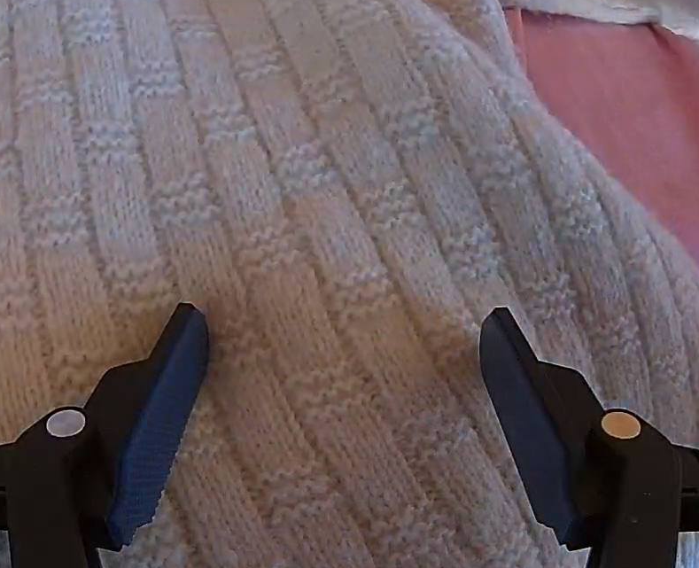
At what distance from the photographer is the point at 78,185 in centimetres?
11.4

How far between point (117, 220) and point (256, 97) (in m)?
0.050

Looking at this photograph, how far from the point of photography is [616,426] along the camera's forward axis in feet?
0.249

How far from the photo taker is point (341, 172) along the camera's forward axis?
0.440ft

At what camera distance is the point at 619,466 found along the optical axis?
0.228 feet

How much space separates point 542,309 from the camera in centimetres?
13.5

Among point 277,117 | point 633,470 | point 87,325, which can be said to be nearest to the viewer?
point 633,470

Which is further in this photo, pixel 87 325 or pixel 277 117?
pixel 277 117

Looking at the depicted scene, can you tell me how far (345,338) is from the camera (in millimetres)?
119

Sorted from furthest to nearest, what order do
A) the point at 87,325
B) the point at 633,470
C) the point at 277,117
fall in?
the point at 277,117 → the point at 87,325 → the point at 633,470

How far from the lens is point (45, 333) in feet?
0.333

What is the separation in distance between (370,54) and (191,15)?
5.5 cm

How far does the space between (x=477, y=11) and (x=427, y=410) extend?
0.147 m

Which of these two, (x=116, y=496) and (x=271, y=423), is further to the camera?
(x=271, y=423)

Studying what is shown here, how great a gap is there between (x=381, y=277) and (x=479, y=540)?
0.215 ft

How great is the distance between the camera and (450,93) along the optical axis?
145 millimetres

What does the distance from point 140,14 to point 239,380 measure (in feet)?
0.346

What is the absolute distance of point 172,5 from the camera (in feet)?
0.456

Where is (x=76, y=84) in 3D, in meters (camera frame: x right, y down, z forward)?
(-0.071, -0.049, 0.121)

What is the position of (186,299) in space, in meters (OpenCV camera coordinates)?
(-0.035, 0.004, 0.113)

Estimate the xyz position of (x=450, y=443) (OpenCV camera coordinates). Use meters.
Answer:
(0.022, 0.036, 0.117)

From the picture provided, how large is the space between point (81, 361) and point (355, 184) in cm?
7.7

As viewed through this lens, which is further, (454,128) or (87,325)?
(454,128)
